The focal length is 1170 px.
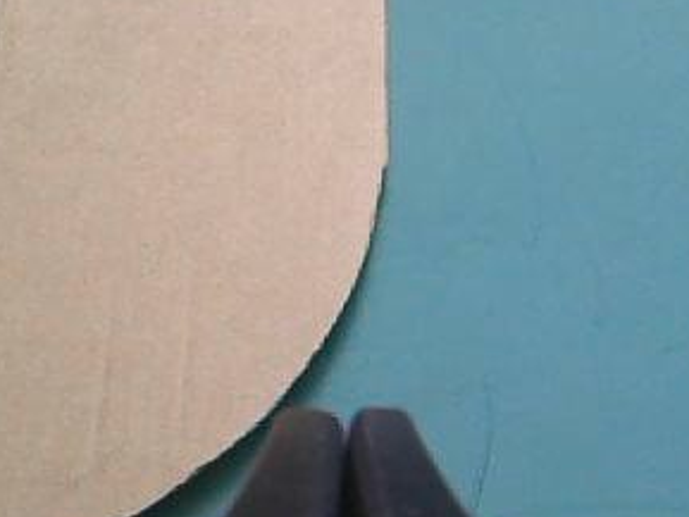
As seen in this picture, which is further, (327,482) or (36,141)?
(36,141)

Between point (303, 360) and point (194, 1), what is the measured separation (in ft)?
0.326

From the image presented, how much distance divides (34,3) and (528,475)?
16.4 centimetres

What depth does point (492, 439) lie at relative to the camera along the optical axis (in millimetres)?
247

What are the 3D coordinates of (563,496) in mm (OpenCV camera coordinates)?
(44, 48, 243)

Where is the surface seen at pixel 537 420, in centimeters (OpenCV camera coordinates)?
(4.0, 3.4, 24.9)

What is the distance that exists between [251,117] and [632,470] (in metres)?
0.116

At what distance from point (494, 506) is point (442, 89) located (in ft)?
0.326

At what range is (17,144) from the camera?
0.274 m

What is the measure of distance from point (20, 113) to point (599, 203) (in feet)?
0.450

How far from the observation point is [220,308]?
0.258 metres

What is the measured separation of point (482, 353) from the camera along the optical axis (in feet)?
0.836

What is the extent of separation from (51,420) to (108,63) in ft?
0.291

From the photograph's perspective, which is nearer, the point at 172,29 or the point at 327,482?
the point at 327,482

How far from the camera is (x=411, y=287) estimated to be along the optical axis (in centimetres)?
26.1

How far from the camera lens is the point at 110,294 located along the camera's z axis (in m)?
0.258

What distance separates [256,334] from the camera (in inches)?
10.04

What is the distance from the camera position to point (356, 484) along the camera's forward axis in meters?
0.102

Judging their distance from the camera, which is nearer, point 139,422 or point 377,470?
point 377,470

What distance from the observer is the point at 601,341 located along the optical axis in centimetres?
25.6

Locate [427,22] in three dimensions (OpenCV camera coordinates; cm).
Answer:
(2.1, -5.9, 29.0)
